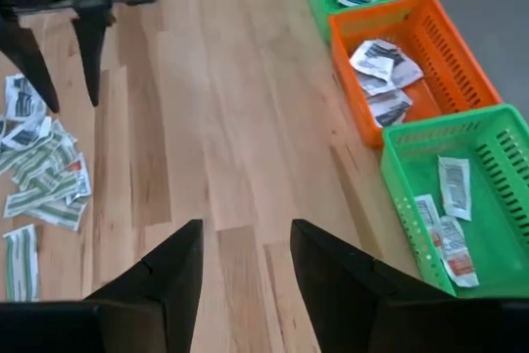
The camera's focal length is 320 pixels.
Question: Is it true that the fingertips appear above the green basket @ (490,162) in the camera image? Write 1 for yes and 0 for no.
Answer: 0

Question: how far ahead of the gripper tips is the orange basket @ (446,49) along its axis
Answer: 25.2 cm

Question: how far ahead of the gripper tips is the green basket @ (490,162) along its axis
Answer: 18.2 cm

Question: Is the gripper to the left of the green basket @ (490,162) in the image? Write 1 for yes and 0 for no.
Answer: 1

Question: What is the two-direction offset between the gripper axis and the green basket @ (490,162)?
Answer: 23.8 cm right, 3.4 cm down

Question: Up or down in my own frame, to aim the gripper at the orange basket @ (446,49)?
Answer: up

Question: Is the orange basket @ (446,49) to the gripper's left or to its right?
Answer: right

